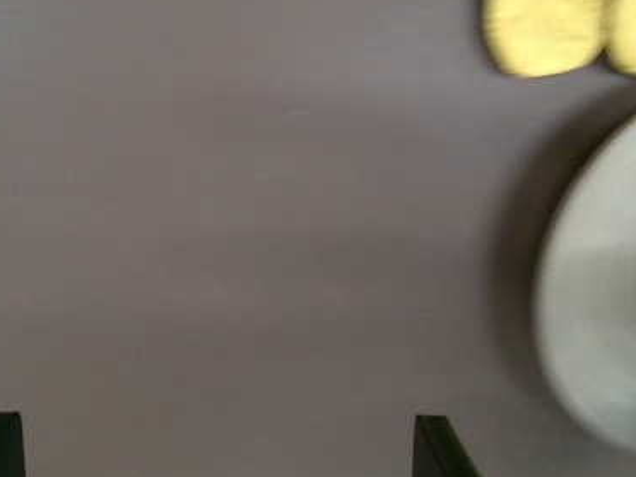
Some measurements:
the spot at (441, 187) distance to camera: 49.5 cm
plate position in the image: (612, 317)
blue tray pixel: not visible
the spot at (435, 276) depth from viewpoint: 51.2 cm
